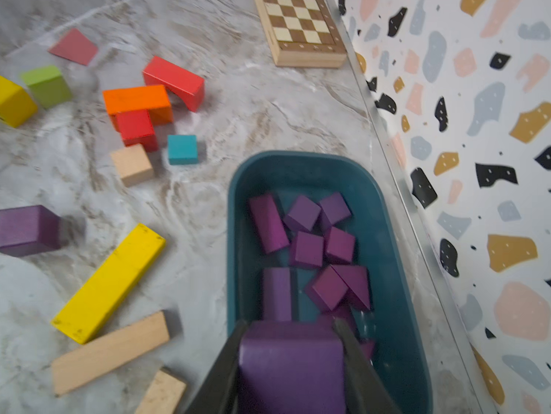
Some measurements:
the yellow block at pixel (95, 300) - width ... 3.2 centimeters
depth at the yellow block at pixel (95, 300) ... 19.8 centimeters
